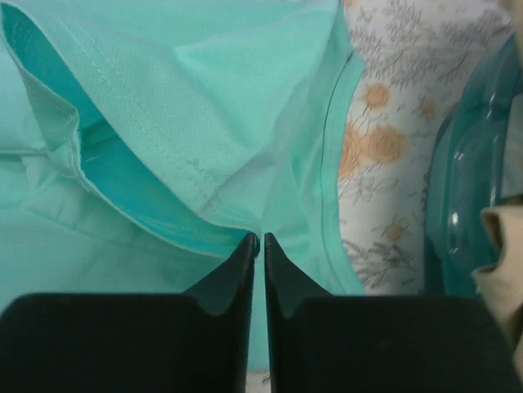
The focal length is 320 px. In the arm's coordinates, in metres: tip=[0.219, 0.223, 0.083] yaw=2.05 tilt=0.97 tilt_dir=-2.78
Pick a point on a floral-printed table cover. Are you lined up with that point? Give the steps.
Floral-printed table cover: pixel (420, 47)
Where the gripper would land if it went straight down: (243, 236)
Offset right in the image: about 0.145 m
Offset up in the image: about 0.153 m
Image right, in the arm's axes = (cos(yaw), sin(yaw)) = (cos(2.05), sin(2.05)) = (-0.461, 0.887)
Image up, in the arm's axes = (-sin(yaw), cos(yaw)) = (-0.887, -0.461)
Move = offset right * image right + offset up * image up = 0.145 * (-0.461, 0.887) + 0.153 * (-0.887, -0.461) = (-0.203, 0.058) m
Target = tip + move = (0.219, 0.223) + (-0.203, 0.058) = (0.016, 0.281) m
Distance to move = sqrt((-0.203)^2 + 0.058^2) = 0.211 m
Lined up (within 0.02 m)? 0.211 >= 0.02, so no
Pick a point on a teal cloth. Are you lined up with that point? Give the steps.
Teal cloth: pixel (172, 127)
Where the gripper would land if it went straight down: (243, 236)
Offset right in the image: about -0.041 m
Offset up in the image: about 0.055 m
Image right, in the arm's axes = (cos(yaw), sin(yaw)) = (cos(2.05), sin(2.05)) = (-0.461, 0.887)
Image up, in the arm's axes = (-sin(yaw), cos(yaw)) = (-0.887, -0.461)
Move = offset right * image right + offset up * image up = -0.041 * (-0.461, 0.887) + 0.055 * (-0.887, -0.461) = (-0.030, -0.062) m
Target = tip + move = (0.219, 0.223) + (-0.030, -0.062) = (0.189, 0.161) m
Distance to move = sqrt((-0.030)^2 + (-0.062)^2) = 0.069 m
Lined up (within 0.02 m)? 0.069 >= 0.02, so no
